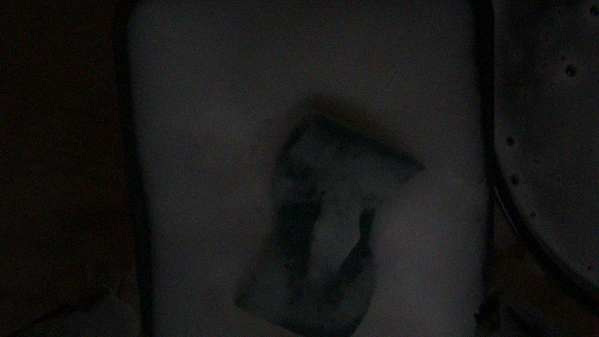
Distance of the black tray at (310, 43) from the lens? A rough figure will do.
230 millimeters
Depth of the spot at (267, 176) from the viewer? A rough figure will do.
240 millimeters
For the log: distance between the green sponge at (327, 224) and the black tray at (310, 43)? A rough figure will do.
96 millimeters
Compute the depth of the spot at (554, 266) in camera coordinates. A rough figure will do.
275 millimeters
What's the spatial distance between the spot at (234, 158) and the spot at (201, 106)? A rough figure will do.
32 millimeters
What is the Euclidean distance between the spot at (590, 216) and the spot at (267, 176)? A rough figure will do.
202 millimeters
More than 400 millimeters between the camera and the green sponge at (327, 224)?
no
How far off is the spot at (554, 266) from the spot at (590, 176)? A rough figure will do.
59 millimeters
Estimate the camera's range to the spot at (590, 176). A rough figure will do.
272 millimeters
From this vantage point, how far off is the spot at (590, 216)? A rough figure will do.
276 millimeters
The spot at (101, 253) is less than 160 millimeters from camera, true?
no
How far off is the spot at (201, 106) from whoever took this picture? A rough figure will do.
232 millimeters
